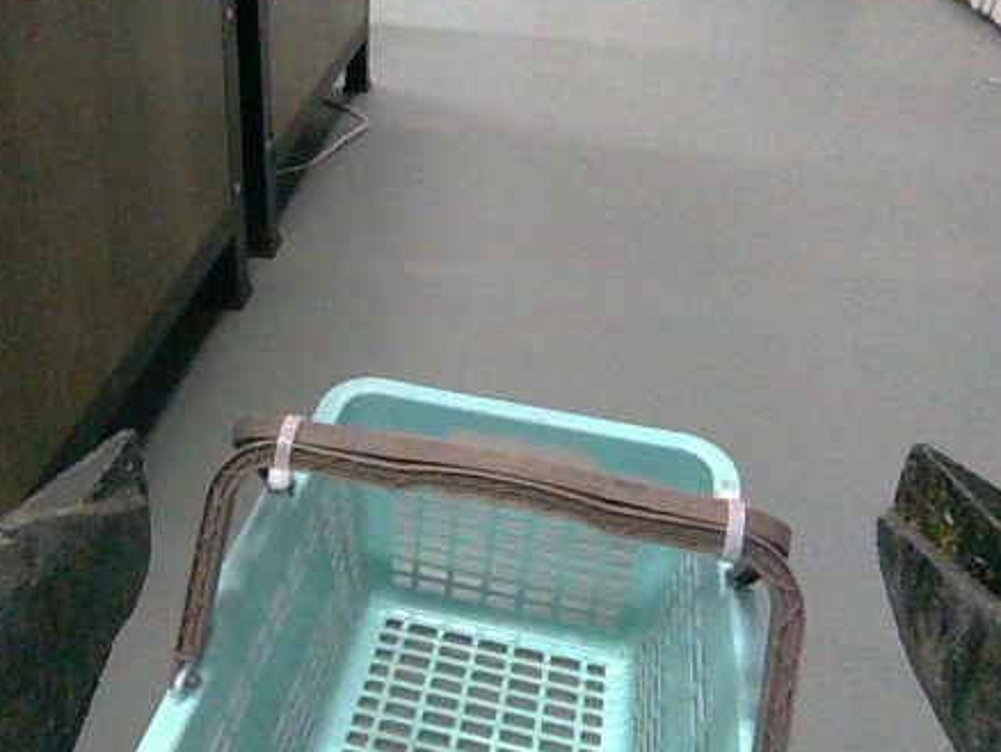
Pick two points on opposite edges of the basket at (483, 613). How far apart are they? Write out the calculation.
Physical span ≈ 27.6 cm
Edge pixels: (190, 594), (798, 594)
Span in pixels = 798 - 190 = 608 px
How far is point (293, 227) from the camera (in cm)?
128.0
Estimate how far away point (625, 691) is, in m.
0.66
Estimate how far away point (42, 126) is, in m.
0.61
